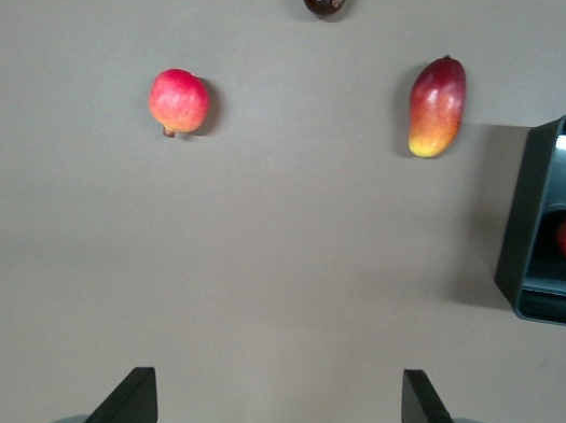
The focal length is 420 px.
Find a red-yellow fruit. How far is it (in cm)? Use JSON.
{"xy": [439, 89], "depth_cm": 49.9}
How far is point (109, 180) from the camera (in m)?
0.623
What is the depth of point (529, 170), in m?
0.522
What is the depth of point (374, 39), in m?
0.547
